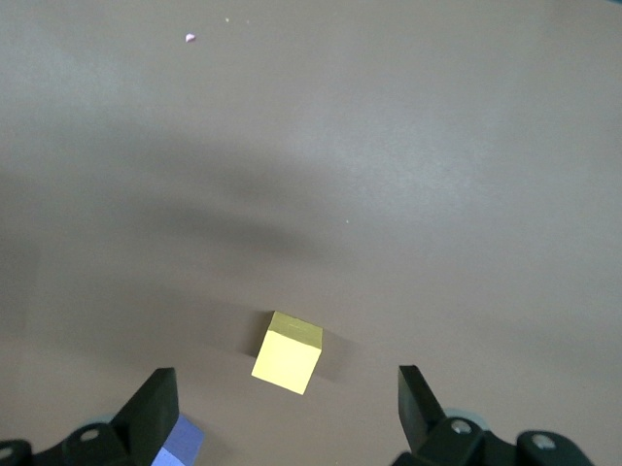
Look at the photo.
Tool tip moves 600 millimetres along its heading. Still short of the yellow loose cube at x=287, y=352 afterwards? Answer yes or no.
No.
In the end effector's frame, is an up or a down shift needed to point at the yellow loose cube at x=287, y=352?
Down.
